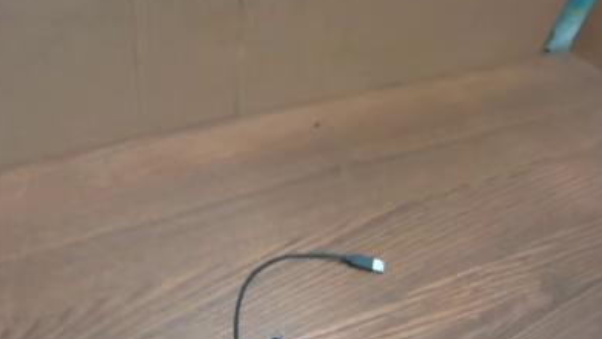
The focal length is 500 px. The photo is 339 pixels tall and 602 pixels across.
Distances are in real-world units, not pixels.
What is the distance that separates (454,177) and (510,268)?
161 millimetres

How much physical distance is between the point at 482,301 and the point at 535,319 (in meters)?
0.056

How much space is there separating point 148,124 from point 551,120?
2.140 ft

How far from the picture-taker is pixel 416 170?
0.724 m

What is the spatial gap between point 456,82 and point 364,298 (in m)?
0.528

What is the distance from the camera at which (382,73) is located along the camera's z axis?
0.869m

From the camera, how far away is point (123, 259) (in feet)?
1.782

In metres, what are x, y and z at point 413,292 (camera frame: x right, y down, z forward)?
(0.123, 0.136, 0.560)

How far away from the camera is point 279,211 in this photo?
630mm

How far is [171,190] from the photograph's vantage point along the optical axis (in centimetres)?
63.7

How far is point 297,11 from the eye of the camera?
0.715 metres

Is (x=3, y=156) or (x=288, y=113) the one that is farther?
(x=288, y=113)

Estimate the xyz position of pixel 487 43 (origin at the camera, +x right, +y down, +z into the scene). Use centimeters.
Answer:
(33.9, -22.9, 95.8)

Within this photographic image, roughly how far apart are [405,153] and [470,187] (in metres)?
0.103

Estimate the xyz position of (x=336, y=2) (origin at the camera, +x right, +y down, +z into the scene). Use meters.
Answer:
(0.049, -0.239, 0.735)

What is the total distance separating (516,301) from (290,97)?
1.425 feet

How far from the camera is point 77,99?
0.630 m

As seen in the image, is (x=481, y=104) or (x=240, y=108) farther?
(x=481, y=104)

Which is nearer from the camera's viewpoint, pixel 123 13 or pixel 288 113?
pixel 123 13

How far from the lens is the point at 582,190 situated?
2.408 feet

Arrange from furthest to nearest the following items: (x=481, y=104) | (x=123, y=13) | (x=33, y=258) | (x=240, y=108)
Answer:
(x=481, y=104) > (x=240, y=108) > (x=123, y=13) > (x=33, y=258)

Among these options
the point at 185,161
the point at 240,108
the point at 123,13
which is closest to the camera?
the point at 123,13

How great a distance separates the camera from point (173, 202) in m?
0.620
